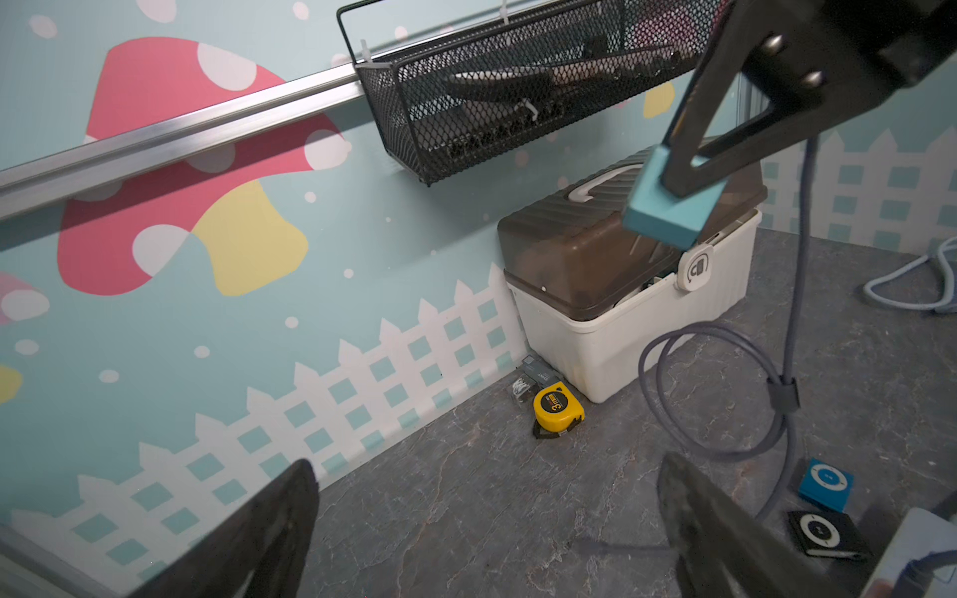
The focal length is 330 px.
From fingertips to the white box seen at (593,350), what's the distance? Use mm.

317 mm

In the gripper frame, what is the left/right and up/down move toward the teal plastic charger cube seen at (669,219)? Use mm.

Right by 104 mm / up by 37 mm

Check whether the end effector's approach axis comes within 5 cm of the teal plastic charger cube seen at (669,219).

No

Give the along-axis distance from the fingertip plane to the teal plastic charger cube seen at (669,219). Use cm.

12.2 cm

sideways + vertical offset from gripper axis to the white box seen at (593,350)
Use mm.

Right by 127 mm / down by 144 mm

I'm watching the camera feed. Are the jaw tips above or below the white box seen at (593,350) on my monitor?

Below

